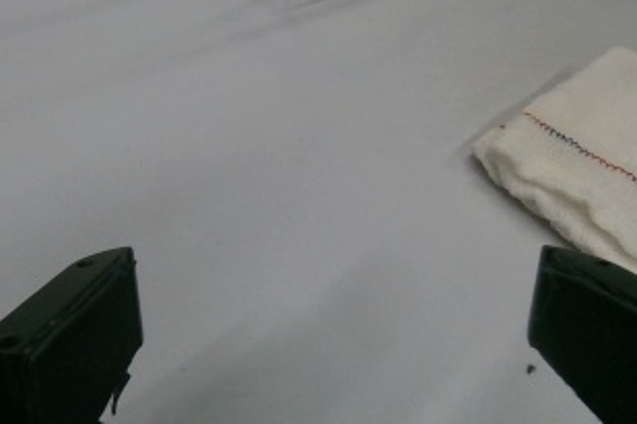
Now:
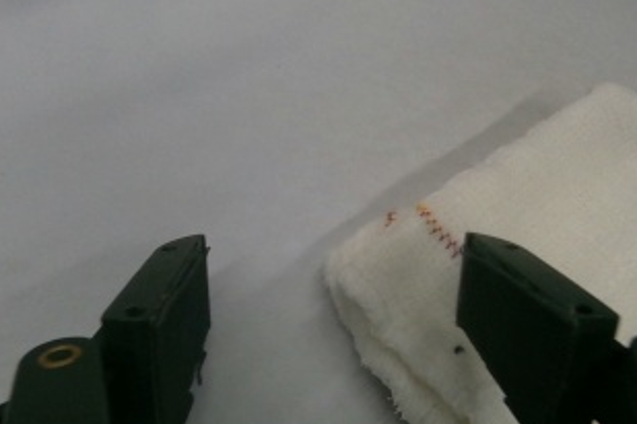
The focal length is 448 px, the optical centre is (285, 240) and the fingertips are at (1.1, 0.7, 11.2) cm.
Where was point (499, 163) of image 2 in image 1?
[563, 88]
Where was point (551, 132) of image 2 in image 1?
[588, 74]
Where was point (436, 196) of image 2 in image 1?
[530, 109]
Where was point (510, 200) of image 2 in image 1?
[576, 106]
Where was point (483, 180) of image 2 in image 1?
[556, 98]
